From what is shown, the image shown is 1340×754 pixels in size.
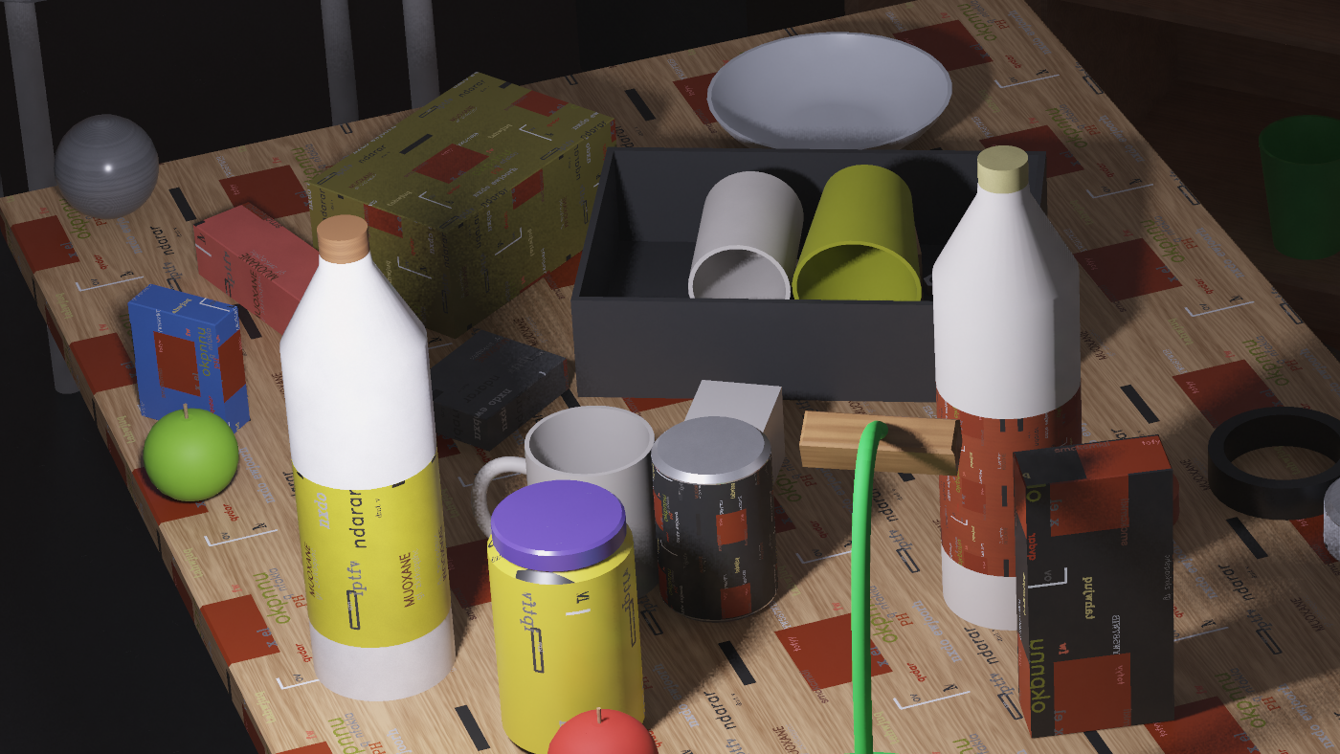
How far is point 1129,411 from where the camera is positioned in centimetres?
365.2

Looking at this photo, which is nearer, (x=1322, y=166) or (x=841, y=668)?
(x=841, y=668)

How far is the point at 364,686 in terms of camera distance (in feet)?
11.210

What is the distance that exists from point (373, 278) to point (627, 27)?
8.002 ft

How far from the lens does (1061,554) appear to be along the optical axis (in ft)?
10.777

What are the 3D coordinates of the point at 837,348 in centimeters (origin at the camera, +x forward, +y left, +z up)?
(366.0, -10.9, 1.8)

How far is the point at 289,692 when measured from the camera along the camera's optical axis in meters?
3.435

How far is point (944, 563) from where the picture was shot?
3464 millimetres

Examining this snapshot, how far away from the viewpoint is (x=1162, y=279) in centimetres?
378.8

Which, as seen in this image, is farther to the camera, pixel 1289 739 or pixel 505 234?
pixel 505 234

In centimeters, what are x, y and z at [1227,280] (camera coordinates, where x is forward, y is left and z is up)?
(378.3, -37.7, 6.5)

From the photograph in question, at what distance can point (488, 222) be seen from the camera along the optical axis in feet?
12.341

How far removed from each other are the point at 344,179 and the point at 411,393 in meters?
0.497

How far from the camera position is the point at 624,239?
12.673 feet

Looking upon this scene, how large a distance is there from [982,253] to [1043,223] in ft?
0.138

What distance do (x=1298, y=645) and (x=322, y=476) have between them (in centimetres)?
60.6

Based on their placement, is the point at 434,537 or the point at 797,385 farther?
the point at 797,385

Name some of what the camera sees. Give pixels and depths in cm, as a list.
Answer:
- jar [563,609]: 329.3 cm
- bottle [367,477]: 333.4 cm
